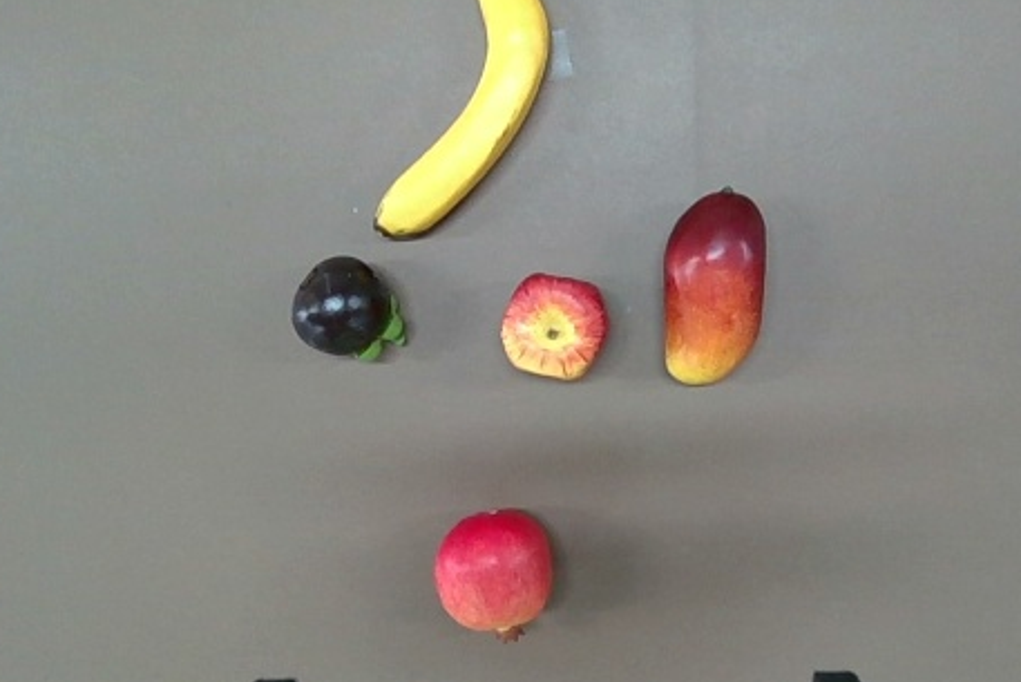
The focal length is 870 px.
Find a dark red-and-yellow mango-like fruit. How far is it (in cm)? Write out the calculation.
Pixel: (716, 251)
Endpoints: (714, 193), (714, 381)
Span in the image = 381 - 193 = 188 px
Real span ≈ 11.6 cm
Distance from the camera = focal length × real span / span in the image = 870 × 11.6 / 188 = 53.7 cm
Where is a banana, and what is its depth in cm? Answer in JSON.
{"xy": [472, 144], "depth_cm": 52.6}
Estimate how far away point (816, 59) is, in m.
0.551
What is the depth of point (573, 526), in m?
0.603
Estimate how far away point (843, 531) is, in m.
0.600
